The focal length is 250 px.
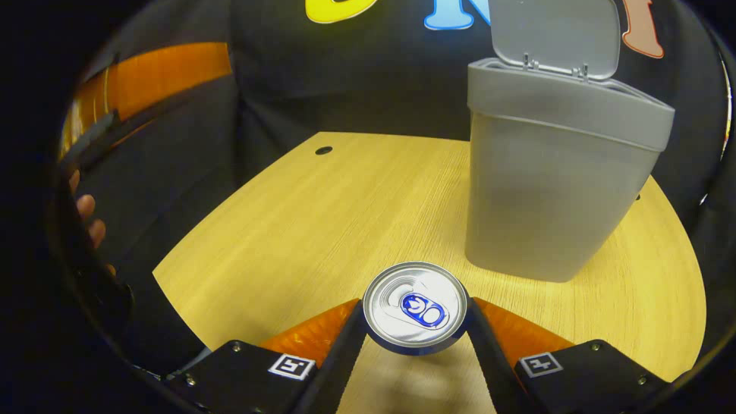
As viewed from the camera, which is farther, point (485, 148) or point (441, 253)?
point (441, 253)

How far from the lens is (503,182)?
7.77 inches

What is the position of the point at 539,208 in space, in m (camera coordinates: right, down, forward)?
(0.162, 0.002, 0.190)

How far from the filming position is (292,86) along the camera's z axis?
2.354ft

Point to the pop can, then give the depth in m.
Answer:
(415, 307), 0.119 m

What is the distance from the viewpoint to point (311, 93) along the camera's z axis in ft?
2.32

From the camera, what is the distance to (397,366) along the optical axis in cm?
21.2

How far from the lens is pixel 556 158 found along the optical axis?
0.15 metres

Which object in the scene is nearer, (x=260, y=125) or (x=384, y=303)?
(x=384, y=303)

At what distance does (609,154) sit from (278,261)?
447mm

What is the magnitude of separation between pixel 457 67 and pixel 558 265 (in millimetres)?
501

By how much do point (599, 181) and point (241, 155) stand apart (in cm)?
116.2

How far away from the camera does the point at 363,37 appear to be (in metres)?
0.49

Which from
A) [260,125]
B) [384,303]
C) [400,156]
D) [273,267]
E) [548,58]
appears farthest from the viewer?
[260,125]

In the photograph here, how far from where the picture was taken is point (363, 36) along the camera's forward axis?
48.4 cm

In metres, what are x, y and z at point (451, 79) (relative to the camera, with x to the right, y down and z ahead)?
(0.182, -0.341, 0.471)

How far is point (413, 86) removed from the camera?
0.54m

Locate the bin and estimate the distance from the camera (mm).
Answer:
(557, 170), 154 mm

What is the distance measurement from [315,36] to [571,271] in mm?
851
